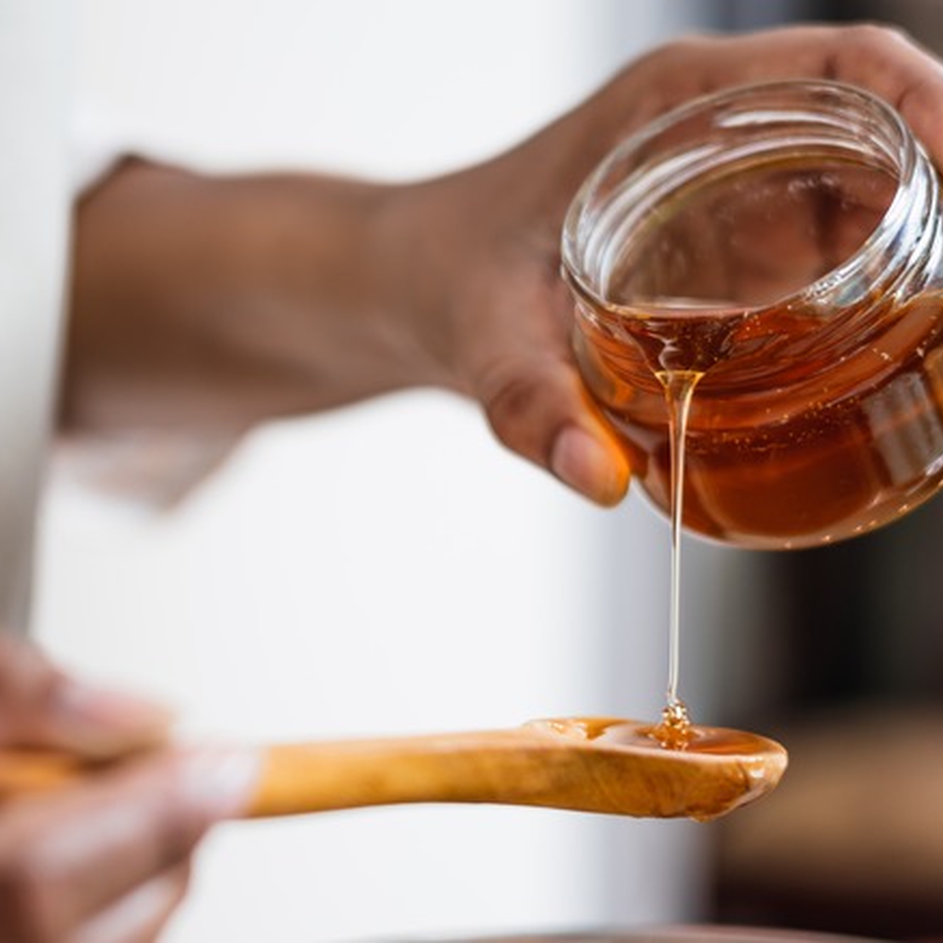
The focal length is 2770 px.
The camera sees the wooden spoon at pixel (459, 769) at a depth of forty-two centimetres.
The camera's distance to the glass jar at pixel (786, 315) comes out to forty-six centimetres.
